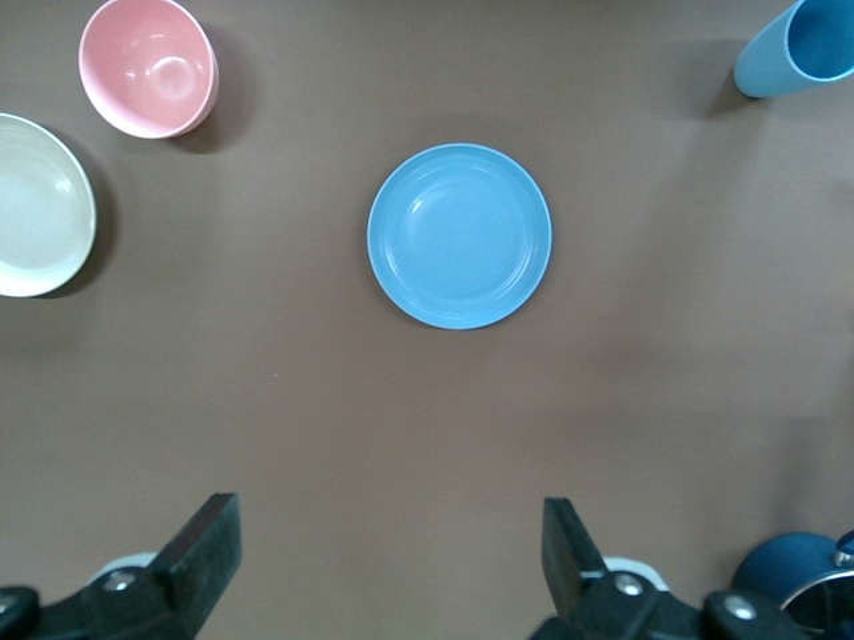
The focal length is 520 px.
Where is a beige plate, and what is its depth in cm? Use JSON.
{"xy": [40, 203], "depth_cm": 58.2}
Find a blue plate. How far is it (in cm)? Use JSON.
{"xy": [458, 236], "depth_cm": 57.6}
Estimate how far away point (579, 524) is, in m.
0.131
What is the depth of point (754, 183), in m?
0.559
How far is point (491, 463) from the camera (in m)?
0.627
